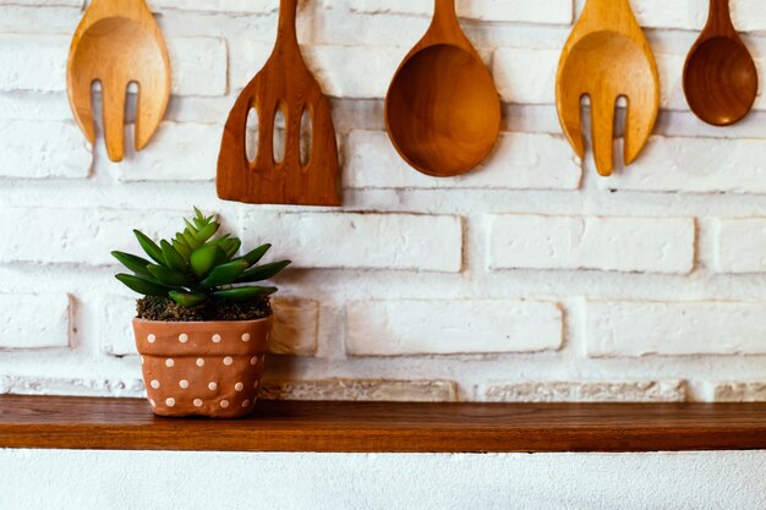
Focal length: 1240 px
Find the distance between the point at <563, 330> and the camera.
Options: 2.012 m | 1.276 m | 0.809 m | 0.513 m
0.809 m
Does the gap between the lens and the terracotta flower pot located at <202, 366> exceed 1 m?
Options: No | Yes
No
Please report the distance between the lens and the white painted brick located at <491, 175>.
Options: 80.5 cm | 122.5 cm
80.5 cm
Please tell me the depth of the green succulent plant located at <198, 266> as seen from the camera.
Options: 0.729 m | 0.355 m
0.729 m
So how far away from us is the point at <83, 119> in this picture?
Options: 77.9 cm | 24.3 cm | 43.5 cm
77.9 cm
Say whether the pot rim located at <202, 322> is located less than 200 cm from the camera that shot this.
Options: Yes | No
Yes
